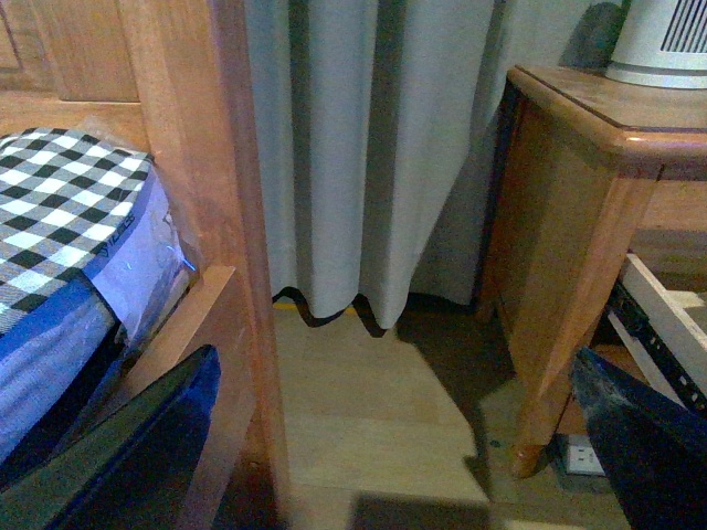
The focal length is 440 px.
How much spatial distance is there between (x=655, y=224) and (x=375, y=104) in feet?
1.51

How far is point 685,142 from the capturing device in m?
0.36

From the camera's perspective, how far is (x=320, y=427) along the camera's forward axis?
71.4 centimetres

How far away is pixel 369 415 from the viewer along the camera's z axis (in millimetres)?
742

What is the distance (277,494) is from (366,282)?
19.04 inches

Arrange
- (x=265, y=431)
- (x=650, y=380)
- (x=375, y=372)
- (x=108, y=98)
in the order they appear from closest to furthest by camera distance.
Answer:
(x=108, y=98), (x=650, y=380), (x=265, y=431), (x=375, y=372)

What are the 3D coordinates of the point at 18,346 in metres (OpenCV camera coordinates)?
(-0.139, 0.031, 0.182)

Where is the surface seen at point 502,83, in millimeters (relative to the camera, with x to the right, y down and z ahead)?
(235, -297, 691)

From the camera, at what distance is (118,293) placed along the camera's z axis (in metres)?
0.23

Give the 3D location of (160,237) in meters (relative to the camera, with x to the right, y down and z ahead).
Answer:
(-0.123, -0.021, 0.281)

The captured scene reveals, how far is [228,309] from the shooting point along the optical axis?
1.099 feet

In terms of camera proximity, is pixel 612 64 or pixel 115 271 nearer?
pixel 115 271

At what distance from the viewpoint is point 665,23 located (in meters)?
0.54

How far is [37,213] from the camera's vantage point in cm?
23.3

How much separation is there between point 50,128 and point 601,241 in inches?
18.17

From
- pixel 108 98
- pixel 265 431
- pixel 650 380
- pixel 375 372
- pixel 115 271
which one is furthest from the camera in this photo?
pixel 375 372

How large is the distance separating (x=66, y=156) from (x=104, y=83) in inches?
2.10

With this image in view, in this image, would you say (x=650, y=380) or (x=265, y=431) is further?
(x=265, y=431)

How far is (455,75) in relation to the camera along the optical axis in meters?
0.70

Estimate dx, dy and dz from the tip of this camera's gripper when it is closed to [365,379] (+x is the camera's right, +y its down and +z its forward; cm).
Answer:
(1.3, 17.8, 71.2)

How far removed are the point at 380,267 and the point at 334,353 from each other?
192 mm

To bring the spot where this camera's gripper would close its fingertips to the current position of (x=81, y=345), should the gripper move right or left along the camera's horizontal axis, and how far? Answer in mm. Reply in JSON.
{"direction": "left", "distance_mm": 140}

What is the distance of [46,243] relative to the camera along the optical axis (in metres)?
0.22

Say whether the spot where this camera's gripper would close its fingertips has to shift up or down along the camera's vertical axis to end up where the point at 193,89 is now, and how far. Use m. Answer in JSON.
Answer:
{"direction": "up", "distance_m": 0.135}

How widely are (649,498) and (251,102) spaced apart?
1.125 feet

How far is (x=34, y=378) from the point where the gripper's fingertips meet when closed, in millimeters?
172

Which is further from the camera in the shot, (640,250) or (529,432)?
(529,432)
